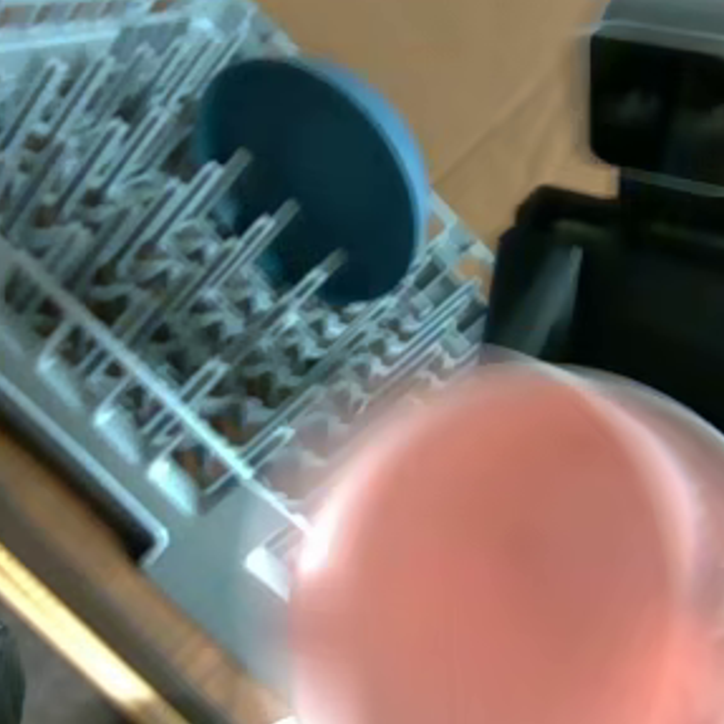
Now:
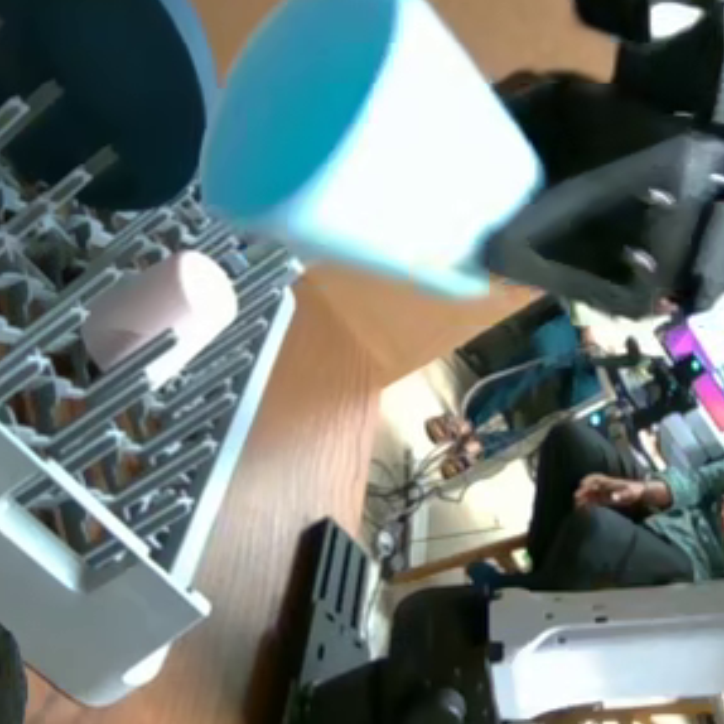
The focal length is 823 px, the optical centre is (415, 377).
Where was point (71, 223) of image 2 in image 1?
[312, 317]
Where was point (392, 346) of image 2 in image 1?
hidden
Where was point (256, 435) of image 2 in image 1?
hidden
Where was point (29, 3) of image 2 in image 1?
[272, 138]
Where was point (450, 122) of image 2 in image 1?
moved
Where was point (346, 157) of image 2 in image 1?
moved
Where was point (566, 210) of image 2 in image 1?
hidden
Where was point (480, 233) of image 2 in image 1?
moved
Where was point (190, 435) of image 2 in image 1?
hidden
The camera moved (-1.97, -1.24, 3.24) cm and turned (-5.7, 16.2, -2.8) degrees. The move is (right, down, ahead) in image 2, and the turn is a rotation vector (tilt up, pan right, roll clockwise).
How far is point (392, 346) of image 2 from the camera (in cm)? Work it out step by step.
Same point in image 1: hidden, so can't triangulate
Estimated depth ≈ 105.7 cm
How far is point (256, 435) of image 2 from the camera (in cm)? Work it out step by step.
Same point in image 1: hidden, so can't triangulate
Estimated depth ≈ 71.5 cm
